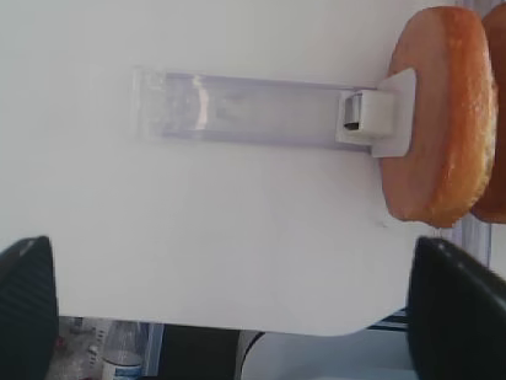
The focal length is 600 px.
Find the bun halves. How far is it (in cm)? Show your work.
Pixel: (441, 130)
Endpoints: (417, 221), (464, 9)
Size in the image = sqrt((464 - 417)^2 + (221 - 9)^2) = 217 px
Physical size ≈ 8.7 cm
Depth = focal length * physical size / size in the image = 600 * 8.7 / 217 = 24.1 cm
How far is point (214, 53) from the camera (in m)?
0.316
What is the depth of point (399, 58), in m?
0.282
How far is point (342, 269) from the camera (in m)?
0.314
